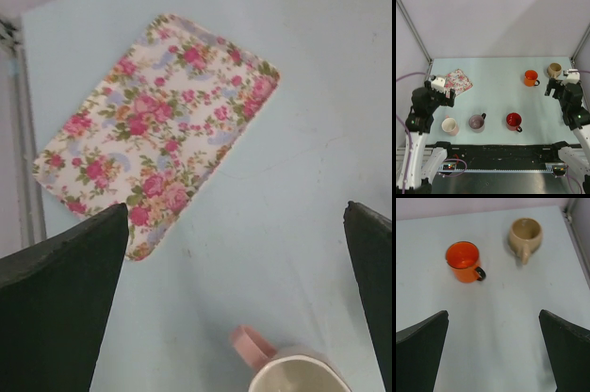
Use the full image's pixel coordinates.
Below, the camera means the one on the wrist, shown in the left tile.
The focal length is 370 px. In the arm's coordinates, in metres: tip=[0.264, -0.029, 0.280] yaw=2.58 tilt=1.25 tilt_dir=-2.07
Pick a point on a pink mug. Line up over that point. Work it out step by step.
Pink mug: pixel (298, 376)
Spot straight below the gripper: (284, 272)
Error right in the picture ≈ 0.011 m
Error up in the picture ≈ -0.097 m
Picture right, in the arm's axes = (cos(yaw), sin(yaw)) = (cos(2.58), sin(2.58)) = (-0.846, 0.533)
Picture up, in the arm's axes = (-sin(yaw), cos(yaw)) = (-0.533, -0.846)
Move = error right × picture right + error up × picture up = 0.011 × (-0.846, 0.533) + (-0.097) × (-0.533, -0.846) = (0.042, 0.088) m
Goal = tip + move = (0.264, -0.029) + (0.042, 0.088) = (0.306, 0.059) m
Length of the move = √(0.042² + 0.088²) = 0.098 m
Lined up before moving (within 0.02 m)? 0.098 ≥ 0.02, so no
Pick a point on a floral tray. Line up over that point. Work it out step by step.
Floral tray: pixel (157, 119)
Spot straight below the gripper: (284, 272)
Error right in the picture ≈ -0.157 m
Error up in the picture ≈ 0.197 m
Picture right, in the arm's axes = (cos(yaw), sin(yaw)) = (cos(2.58), sin(2.58)) = (-0.846, 0.533)
Picture up, in the arm's axes = (-sin(yaw), cos(yaw)) = (-0.533, -0.846)
Move = error right × picture right + error up × picture up = -0.157 × (-0.846, 0.533) + 0.197 × (-0.533, -0.846) = (0.028, -0.250) m
Goal = tip + move = (0.264, -0.029) + (0.028, -0.250) = (0.292, -0.279) m
Length of the move = √(0.028² + (-0.250)²) = 0.252 m
Lined up before moving (within 0.02 m)? 0.252 ≥ 0.02, so no
